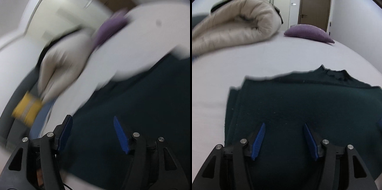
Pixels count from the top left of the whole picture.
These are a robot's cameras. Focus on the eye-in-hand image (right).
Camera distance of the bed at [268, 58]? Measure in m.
0.268 metres
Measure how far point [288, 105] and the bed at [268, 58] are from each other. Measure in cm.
20.3 centimetres
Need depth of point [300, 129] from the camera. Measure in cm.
10.7 centimetres
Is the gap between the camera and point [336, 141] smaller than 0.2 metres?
yes
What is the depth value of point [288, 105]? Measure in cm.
12.7 centimetres
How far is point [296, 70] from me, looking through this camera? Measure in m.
0.225 metres
